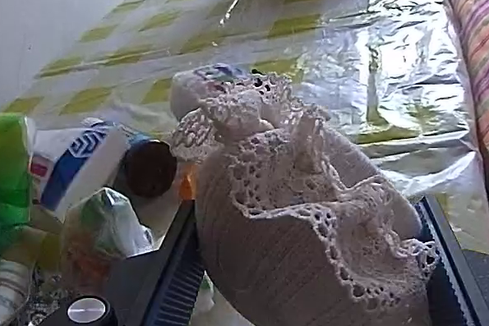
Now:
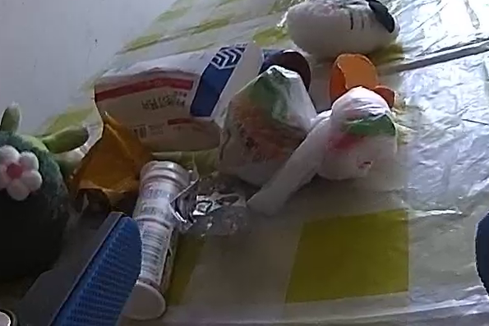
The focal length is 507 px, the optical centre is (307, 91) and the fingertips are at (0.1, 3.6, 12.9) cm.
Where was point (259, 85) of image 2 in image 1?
[88, 208]
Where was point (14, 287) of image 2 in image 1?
out of view
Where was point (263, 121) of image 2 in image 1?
[87, 249]
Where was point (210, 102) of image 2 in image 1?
[58, 195]
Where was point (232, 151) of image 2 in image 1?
[65, 268]
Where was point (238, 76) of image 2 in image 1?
[91, 170]
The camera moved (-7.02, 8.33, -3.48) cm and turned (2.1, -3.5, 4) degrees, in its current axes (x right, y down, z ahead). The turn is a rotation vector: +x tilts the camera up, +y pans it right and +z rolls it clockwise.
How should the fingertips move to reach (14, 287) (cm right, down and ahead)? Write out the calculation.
In image 1: out of view, so can't triangulate
Depth: about 27.3 cm
Right of the camera: about -19.2 cm
Down from the camera: about 12.9 cm
From the fingertips = (right, down, depth) - fingertips = (-19.2, 12.9, 27.3) - (0.1, 3.6, 12.9) = (-19.3, 9.3, 14.4) cm
Would the fingertips close on that exact spot? no
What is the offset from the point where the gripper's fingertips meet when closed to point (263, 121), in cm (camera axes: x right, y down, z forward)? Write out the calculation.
In image 1: (87, 249)
Lens distortion: too large to triangulate
Depth: about 27.7 cm
Right of the camera = (x - centre x) * depth / focal length = (263 - 307) * 27.7 / 507 = -2.4 cm
Down from the camera = (y - centre y) * depth / focal length = (121 - 91) * 27.7 / 507 = 1.6 cm
From the fingertips = (right, down, depth) - fingertips = (-2.4, 1.6, 27.7) - (0.1, 3.6, 12.9) = (-2.5, -2.0, 14.8) cm
Would the fingertips close on that exact spot? no
